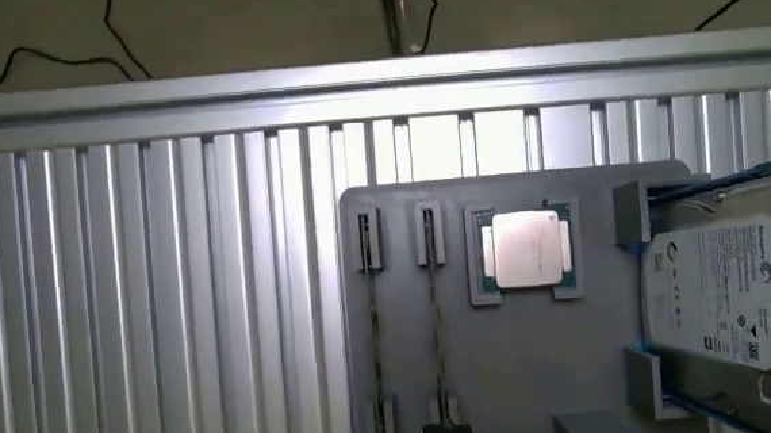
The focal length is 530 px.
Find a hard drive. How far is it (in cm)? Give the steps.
Location: (737, 272)
Edge pixels: (739, 184), (739, 422)
Apparent size = 422 - 184 = 238 px
Physical size ≈ 9.9 cm
Distance = focal length · physical size / apparent size = 530 · 9.9 / 238 = 22.0 cm
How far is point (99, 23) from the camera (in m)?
1.207
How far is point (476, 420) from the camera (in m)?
0.314
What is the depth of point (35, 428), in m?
0.332
